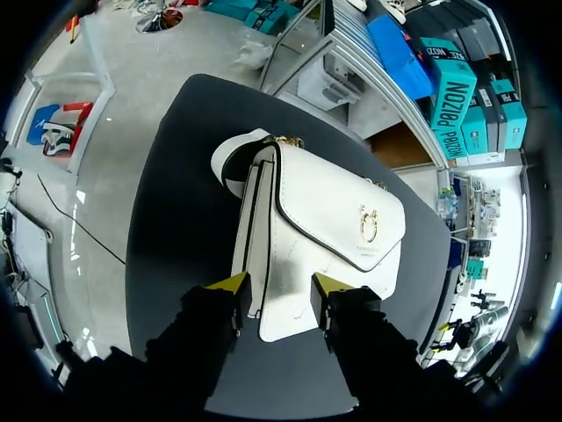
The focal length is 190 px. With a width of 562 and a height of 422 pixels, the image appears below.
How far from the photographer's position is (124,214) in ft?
2.14

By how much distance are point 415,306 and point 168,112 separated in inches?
27.84

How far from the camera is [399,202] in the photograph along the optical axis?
19.6cm

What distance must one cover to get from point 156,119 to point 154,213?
0.94 metres

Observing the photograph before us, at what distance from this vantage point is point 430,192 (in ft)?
8.74

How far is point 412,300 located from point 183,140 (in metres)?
0.60

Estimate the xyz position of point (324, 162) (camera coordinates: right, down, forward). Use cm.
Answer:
(3.3, -3.5, 13.4)

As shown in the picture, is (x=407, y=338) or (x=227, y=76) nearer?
(x=407, y=338)

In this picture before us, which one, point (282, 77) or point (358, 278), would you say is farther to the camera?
point (282, 77)

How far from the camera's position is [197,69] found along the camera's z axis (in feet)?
2.67

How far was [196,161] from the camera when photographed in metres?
0.15

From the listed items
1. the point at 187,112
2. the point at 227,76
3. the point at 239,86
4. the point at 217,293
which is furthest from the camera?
the point at 227,76

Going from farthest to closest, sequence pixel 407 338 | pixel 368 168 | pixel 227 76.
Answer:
pixel 227 76 → pixel 407 338 → pixel 368 168

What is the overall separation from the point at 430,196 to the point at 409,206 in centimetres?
344.6

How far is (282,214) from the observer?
0.11m

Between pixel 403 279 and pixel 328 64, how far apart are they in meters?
1.00

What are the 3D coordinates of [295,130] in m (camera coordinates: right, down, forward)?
(0.017, -0.091, 0.201)

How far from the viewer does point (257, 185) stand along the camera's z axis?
122mm

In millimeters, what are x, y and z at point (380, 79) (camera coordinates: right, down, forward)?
(306, -397, 404)

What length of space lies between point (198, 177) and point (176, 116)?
6.4 cm

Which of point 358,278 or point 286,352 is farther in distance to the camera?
point 286,352

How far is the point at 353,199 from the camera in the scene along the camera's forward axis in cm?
14.2

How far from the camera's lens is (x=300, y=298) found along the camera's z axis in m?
0.12
